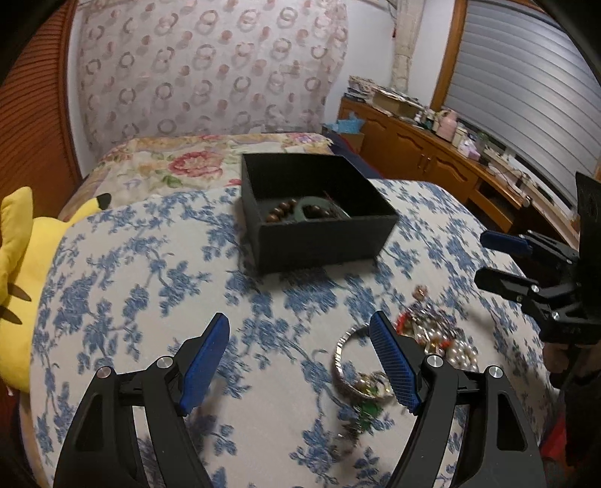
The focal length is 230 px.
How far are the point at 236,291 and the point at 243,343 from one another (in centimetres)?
4.6

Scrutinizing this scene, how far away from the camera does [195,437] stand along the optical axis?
100mm

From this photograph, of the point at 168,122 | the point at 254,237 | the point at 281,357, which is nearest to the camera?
the point at 281,357

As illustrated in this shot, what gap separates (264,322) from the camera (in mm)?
168

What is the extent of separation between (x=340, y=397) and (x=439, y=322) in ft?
0.35

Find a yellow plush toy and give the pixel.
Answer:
(22, 285)

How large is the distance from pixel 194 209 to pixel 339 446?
26.6cm

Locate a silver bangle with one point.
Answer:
(344, 353)

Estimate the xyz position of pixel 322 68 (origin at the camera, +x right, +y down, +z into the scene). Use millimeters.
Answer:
(191, -1647, 1538)

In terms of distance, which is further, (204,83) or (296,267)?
(204,83)

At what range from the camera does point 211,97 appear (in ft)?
4.78

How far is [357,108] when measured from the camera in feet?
5.60

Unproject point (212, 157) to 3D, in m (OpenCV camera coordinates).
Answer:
(-0.413, -0.457, 0.958)

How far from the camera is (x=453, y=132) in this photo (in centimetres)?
120.4

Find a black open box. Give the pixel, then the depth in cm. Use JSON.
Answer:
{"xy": [322, 240], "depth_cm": 18.6}

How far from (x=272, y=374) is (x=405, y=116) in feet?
6.24

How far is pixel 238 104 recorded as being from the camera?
1.59 meters

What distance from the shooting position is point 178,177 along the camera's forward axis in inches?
31.47

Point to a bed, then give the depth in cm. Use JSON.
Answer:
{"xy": [157, 270], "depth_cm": 18.0}

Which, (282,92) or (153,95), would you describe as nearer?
(153,95)

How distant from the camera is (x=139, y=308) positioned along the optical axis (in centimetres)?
15.2
